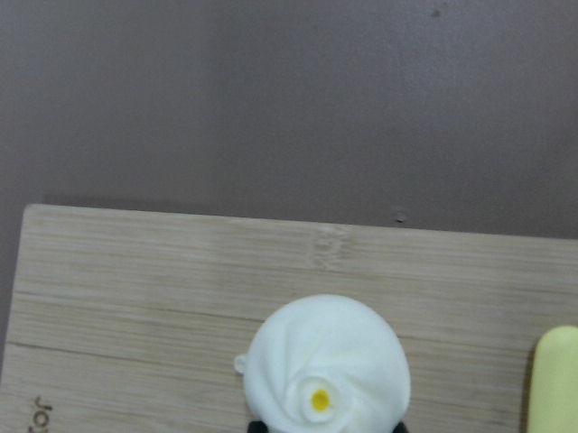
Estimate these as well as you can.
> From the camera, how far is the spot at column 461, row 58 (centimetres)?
~19 centimetres
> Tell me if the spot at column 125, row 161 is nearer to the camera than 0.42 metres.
yes
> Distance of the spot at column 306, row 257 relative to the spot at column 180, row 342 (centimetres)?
~6 centimetres
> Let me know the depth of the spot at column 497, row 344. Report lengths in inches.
~6 inches
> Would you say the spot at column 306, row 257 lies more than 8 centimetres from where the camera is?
yes
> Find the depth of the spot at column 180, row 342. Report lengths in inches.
~7 inches
